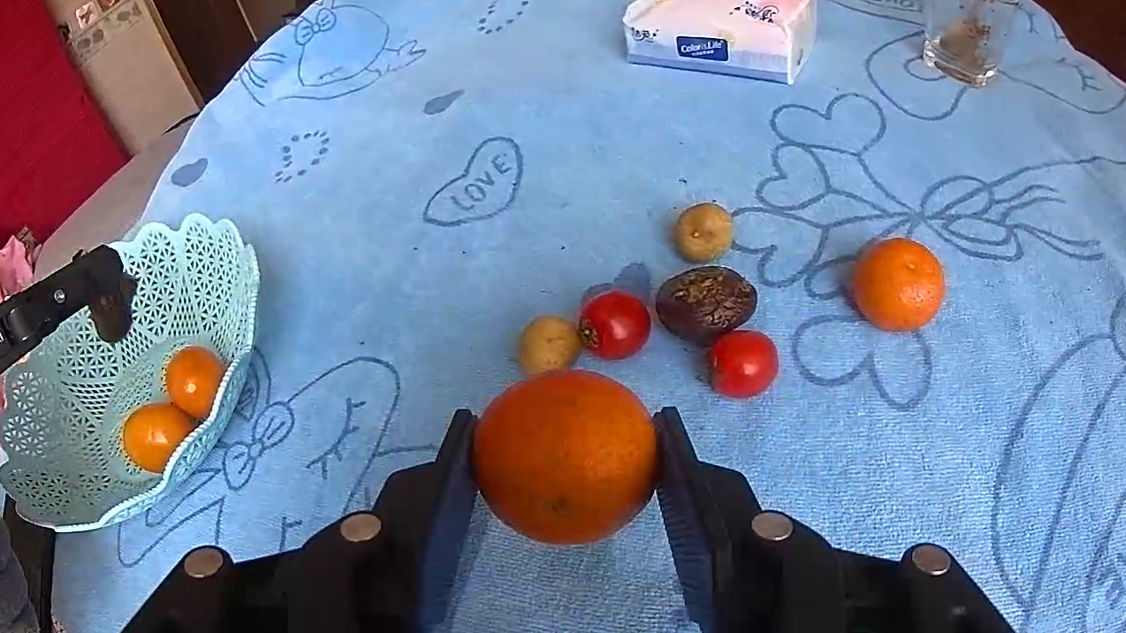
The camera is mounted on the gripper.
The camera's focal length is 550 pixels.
Between the dark fruit at 711,301 and the tissue pack at 735,30, the distance is 22 cm.
The true width of the dark fruit at 711,301 is 4 cm.
Looking at the round orange citrus fruit at 563,449 and the tissue pack, the one further back is the tissue pack.
Along the camera's viewing axis, the dark fruit at 711,301 is 20 cm out.
